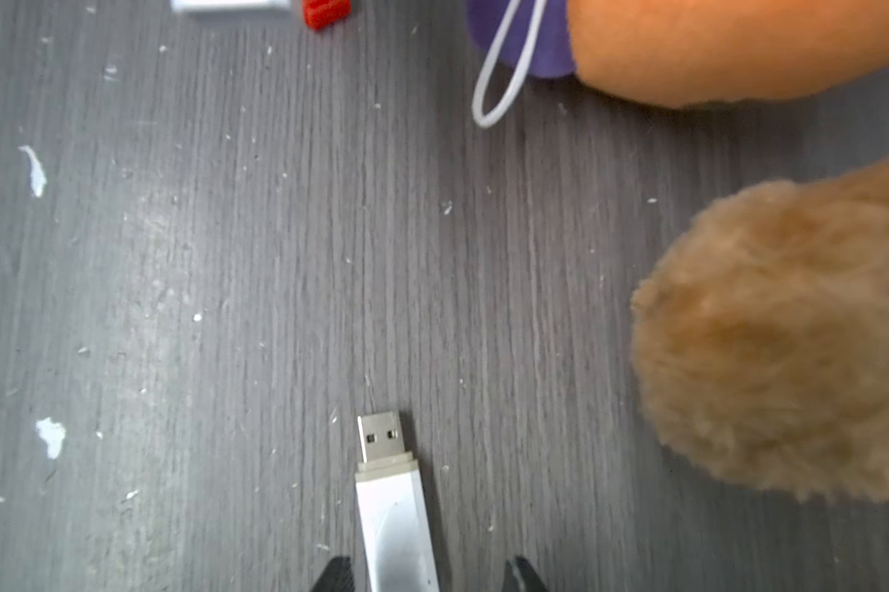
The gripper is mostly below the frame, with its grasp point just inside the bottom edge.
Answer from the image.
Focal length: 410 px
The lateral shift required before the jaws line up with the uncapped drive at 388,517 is 1.4 cm left.
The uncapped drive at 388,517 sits 11.3 cm from the camera.
